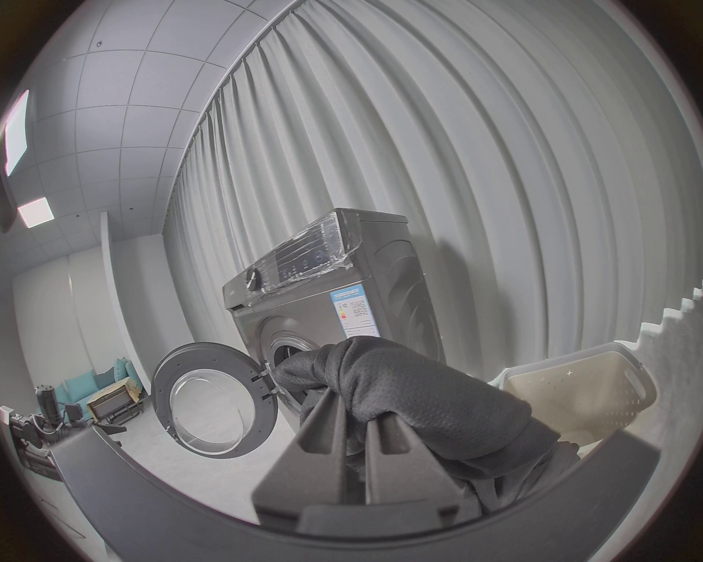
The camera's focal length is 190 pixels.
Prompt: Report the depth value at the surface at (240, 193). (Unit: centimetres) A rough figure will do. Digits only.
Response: 121

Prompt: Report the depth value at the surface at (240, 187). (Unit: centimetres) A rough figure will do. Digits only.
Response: 120

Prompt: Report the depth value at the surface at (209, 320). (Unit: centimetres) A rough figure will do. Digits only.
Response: 225

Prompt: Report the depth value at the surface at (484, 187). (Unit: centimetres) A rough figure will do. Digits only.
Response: 60

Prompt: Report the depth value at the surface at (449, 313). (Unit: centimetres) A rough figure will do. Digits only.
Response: 78

